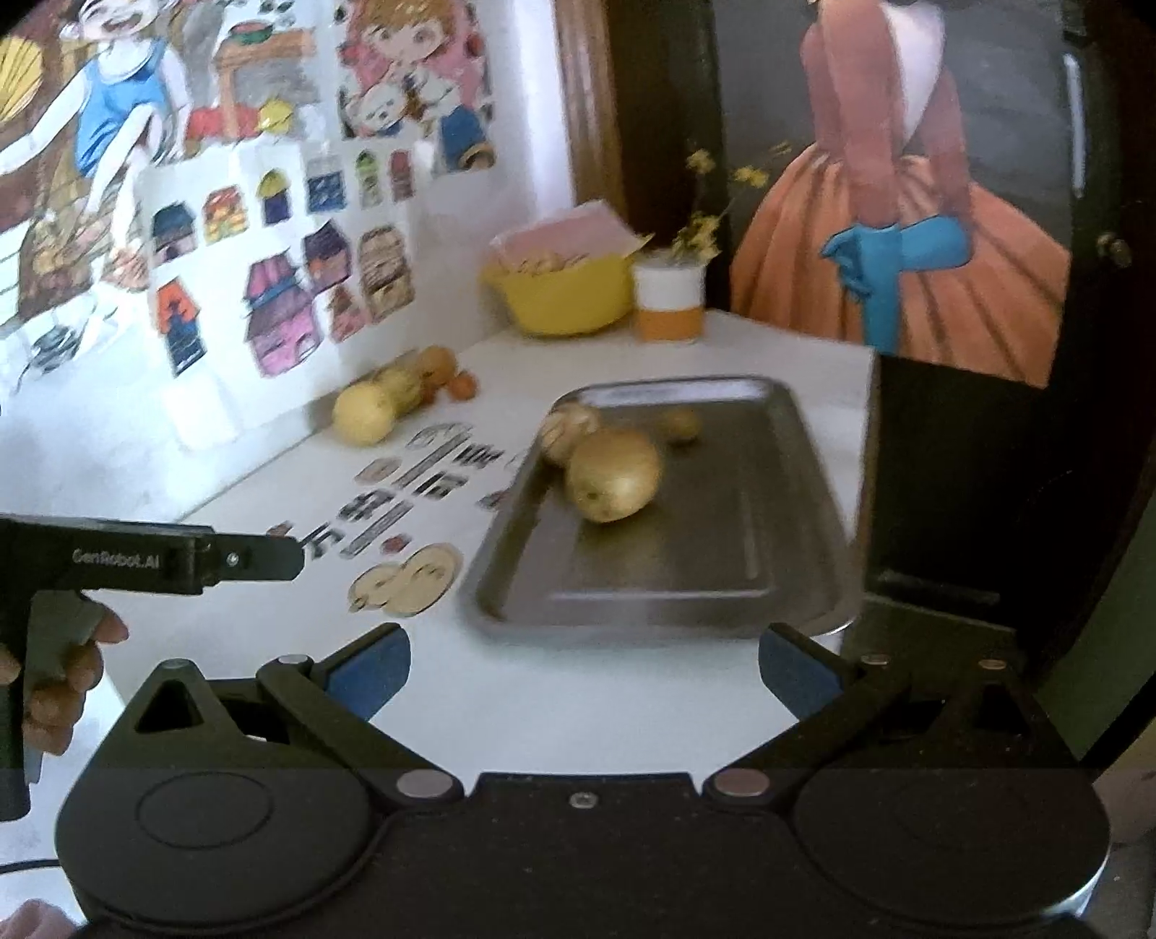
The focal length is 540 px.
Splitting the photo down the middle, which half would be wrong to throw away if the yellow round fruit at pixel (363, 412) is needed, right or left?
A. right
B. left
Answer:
B
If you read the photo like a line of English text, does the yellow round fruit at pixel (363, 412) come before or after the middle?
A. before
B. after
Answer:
A
